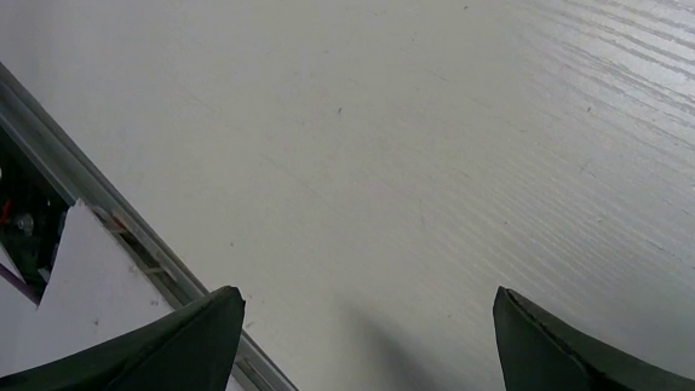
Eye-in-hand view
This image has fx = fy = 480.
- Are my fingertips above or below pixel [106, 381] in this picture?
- Above.
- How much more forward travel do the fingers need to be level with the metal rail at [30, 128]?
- 0.252 m.
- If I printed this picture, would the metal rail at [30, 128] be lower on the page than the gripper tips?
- No.
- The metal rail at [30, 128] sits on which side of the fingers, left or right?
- Left.
